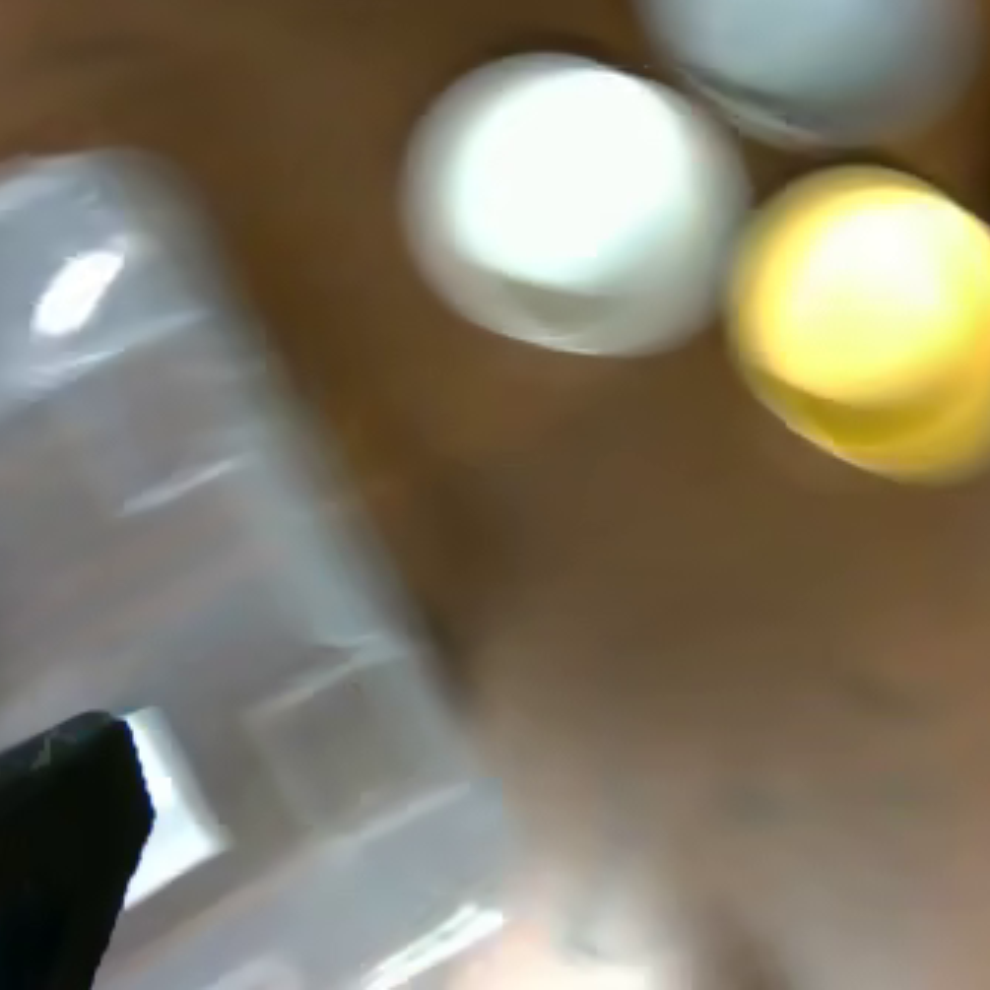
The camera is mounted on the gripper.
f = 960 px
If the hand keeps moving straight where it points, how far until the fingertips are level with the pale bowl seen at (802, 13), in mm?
417 millimetres
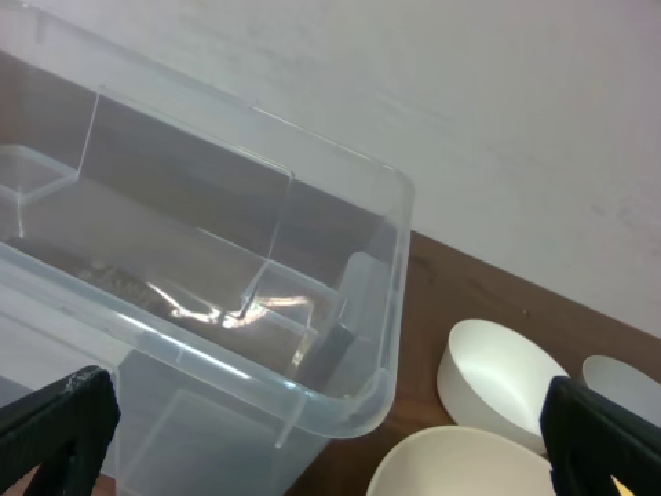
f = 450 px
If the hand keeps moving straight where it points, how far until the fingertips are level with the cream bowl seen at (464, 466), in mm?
111 millimetres
